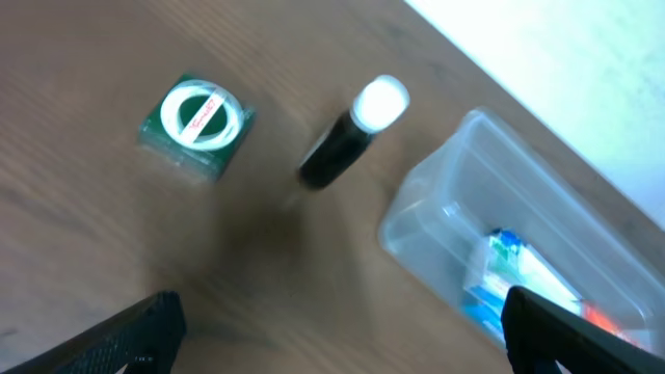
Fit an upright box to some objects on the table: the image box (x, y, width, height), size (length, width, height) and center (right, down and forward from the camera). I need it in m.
- black bottle with white cap: [298, 75, 111, 115]; [0.047, 0.031, 0.113]; [0.009, -0.037, 0.275] m
- green box: [139, 74, 117, 106]; [0.068, 0.064, 0.027]; [-0.104, -0.046, 0.268] m

